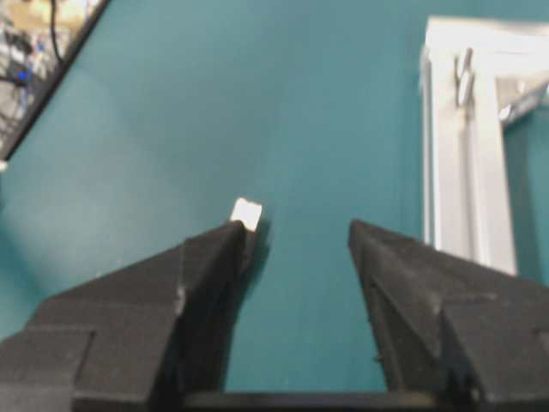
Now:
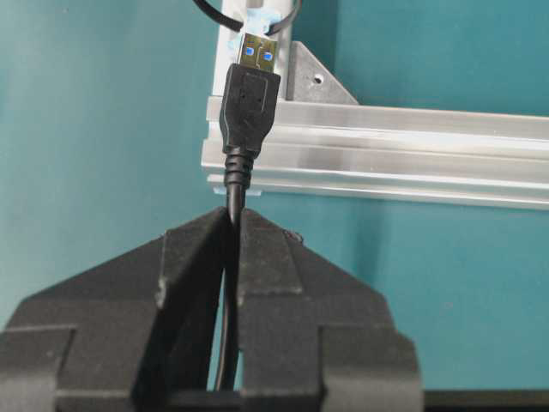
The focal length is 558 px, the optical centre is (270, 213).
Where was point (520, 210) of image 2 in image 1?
out of view
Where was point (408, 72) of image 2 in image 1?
out of view
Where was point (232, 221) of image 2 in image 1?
moved
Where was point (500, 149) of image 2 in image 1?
out of view
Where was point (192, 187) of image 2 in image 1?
out of view
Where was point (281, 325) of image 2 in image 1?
on the gripper
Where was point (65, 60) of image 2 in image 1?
out of view
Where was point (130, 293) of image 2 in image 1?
on the gripper
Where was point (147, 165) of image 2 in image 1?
out of view
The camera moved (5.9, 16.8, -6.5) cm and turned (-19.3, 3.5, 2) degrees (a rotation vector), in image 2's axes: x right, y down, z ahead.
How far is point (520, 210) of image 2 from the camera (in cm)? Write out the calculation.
Match in image 1: out of view, so can't triangulate
Depth ~ 24.0 cm
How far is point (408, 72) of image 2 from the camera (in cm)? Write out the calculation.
Match in image 1: out of view, so can't triangulate
Depth ~ 25.9 cm
